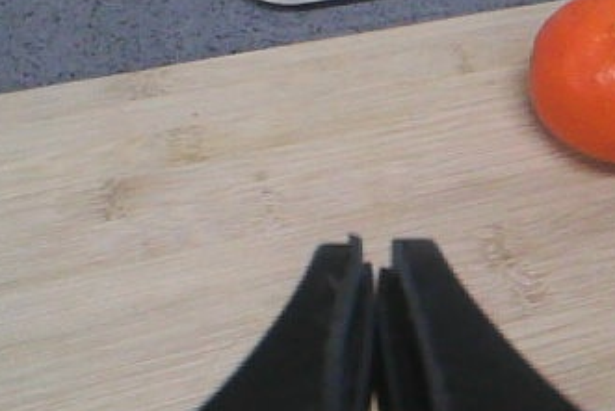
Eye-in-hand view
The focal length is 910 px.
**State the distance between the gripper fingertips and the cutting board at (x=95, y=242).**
That's about 22 centimetres.

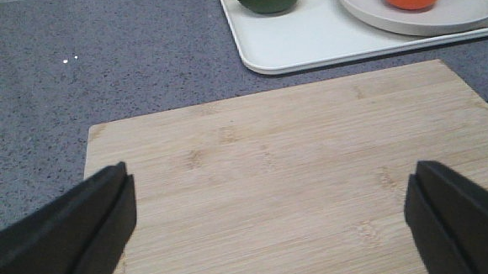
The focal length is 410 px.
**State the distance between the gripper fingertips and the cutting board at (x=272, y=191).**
That's about 17 centimetres.

